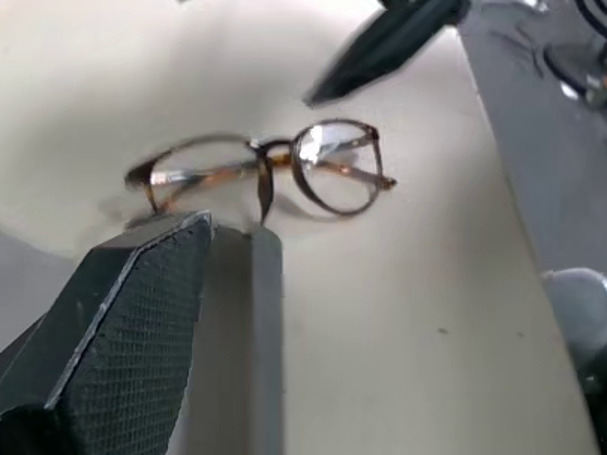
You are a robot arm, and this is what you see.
**How far does point (492, 249) lie from the point of view of this shot?
[a] 29 centimetres
[b] 15 centimetres
[c] 8 centimetres
[d] 4 centimetres**
[a] 29 centimetres

**Can you measure point (438, 443) to point (492, 249)?
[a] 11 centimetres
[b] 16 centimetres
[c] 24 centimetres
[d] 7 centimetres**
[a] 11 centimetres

**Camera distance of point (355, 166)?
[a] 61 centimetres
[b] 250 centimetres
[c] 30 centimetres
[d] 123 centimetres**
[c] 30 centimetres

**Point (291, 386) and point (511, 341): how much farther off is the second one?
[a] 7 centimetres
[b] 2 centimetres
[c] 1 centimetre
[d] 4 centimetres**
[d] 4 centimetres

